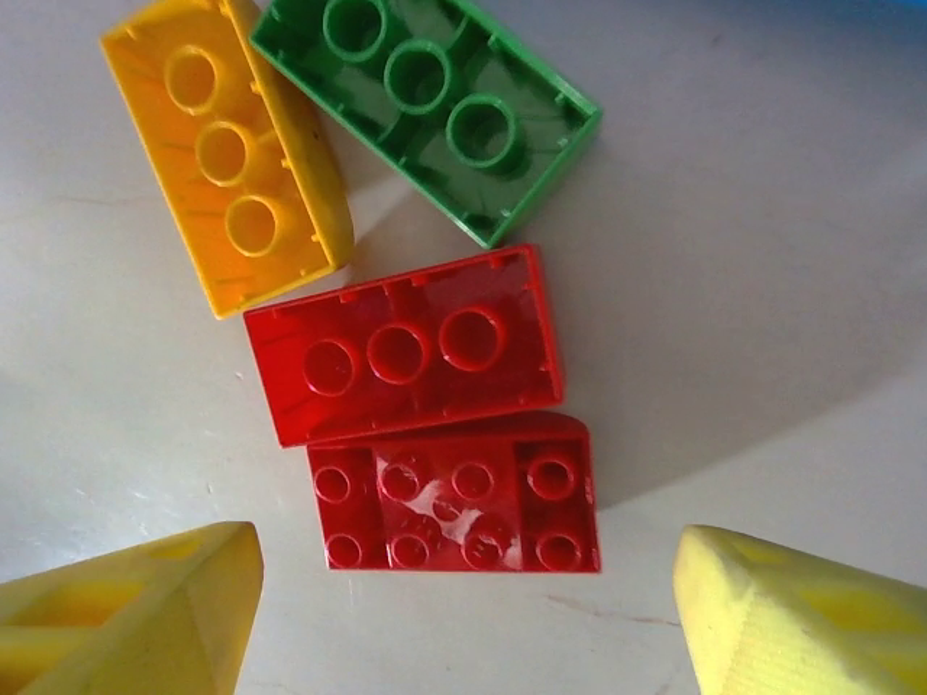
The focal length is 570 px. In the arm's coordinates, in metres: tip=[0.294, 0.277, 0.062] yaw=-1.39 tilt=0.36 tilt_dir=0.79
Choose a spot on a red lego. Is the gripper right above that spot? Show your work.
Red lego: at (445, 343)
Spot straight below the gripper: (494, 489)
Error right in the image ~ -0.011 m
Error up in the image ~ 0.030 m
Image right, in the arm's axes = (cos(yaw), sin(yaw)) = (cos(-1.39), sin(-1.39)) = (0.180, -0.984)
Image up, in the arm's axes = (-sin(yaw), cos(yaw)) = (0.984, 0.180)
Move = error right * image right + error up * image up = -0.011 * (0.180, -0.984) + 0.030 * (0.984, 0.180) = (0.028, 0.016) m
Target = tip + move = (0.294, 0.277) + (0.028, 0.016) = (0.322, 0.293) m
Length of the move = sqrt(0.028**2 + 0.016**2) = 0.032 m
Lined up (within 0.02 m)? 0.032 >= 0.02, so no
